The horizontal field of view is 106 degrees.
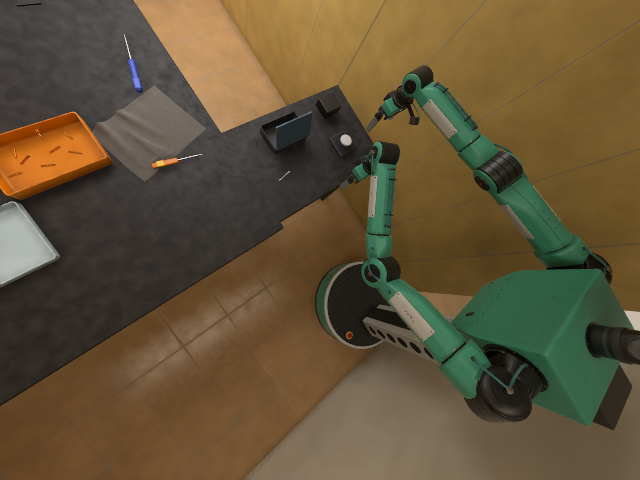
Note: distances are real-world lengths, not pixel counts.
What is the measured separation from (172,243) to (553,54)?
1344 millimetres

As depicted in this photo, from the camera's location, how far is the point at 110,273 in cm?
81.5

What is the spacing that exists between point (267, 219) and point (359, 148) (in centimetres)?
59.9

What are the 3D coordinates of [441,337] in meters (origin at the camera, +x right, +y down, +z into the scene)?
(0.311, 0.249, 0.618)

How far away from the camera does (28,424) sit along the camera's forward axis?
1.219 m

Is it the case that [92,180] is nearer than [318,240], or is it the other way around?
[92,180]

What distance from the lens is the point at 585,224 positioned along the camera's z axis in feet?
2.783

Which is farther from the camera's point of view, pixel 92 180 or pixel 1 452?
pixel 1 452

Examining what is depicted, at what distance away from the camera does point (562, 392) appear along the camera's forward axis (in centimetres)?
52.6

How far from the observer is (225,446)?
148.7 cm

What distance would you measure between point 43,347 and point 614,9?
1790mm

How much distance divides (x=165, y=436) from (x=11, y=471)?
2.131ft

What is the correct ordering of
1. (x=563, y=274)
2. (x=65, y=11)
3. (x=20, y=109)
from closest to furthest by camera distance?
1. (x=563, y=274)
2. (x=20, y=109)
3. (x=65, y=11)

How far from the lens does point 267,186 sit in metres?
1.036

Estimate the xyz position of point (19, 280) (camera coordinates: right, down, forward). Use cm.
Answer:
(-91.8, 12.4, 73.8)

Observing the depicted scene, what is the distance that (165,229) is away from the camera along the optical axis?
88.7cm

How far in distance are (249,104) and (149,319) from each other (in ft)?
5.334

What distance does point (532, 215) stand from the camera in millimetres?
705

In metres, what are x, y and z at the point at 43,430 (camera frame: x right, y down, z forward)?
(-1.412, 0.973, 1.234)

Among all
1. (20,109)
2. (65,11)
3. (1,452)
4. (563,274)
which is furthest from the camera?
(1,452)

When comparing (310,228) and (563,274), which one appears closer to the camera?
(563,274)

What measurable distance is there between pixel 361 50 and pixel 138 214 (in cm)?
121.4

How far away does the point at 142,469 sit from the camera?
1.342 m
